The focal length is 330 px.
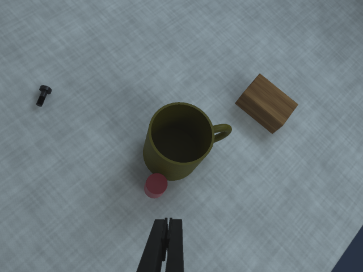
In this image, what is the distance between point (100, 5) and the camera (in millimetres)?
525

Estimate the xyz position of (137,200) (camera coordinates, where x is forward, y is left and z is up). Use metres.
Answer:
(0.432, 0.057, -0.084)

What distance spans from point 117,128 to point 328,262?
34.9 centimetres

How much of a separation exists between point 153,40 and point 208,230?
301 mm

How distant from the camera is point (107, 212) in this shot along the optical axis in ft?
1.38

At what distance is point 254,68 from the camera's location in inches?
21.22

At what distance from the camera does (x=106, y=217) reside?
41.8 centimetres

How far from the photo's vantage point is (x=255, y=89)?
481mm

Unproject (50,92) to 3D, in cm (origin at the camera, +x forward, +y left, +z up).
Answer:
(45.2, 17.8, 5.9)

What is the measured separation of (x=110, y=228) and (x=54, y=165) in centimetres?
10.8

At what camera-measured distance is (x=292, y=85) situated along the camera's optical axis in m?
0.54

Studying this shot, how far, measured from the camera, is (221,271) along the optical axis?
0.42m

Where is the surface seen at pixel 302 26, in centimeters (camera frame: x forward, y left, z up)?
(59.2, -22.1, 20.0)

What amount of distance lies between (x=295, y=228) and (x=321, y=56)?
30.9cm

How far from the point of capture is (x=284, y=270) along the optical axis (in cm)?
43.6

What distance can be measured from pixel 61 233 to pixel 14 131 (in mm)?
147

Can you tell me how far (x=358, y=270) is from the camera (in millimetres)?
1441
